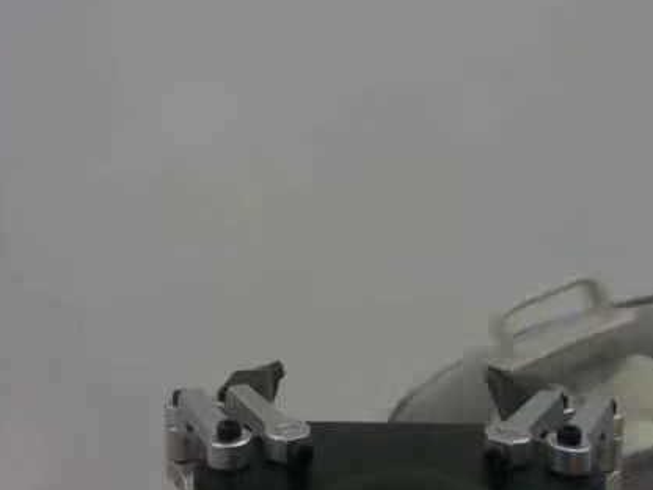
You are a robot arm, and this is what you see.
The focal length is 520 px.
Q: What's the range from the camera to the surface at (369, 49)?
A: 67.8 cm, roughly.
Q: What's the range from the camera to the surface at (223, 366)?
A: 65.7 cm, roughly.
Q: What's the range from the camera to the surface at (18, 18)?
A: 69.0 cm, roughly.
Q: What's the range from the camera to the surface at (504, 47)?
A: 67.2 cm, roughly.
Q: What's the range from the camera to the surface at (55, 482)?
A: 65.6 cm, roughly.
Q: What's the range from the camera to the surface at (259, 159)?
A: 67.4 cm, roughly.
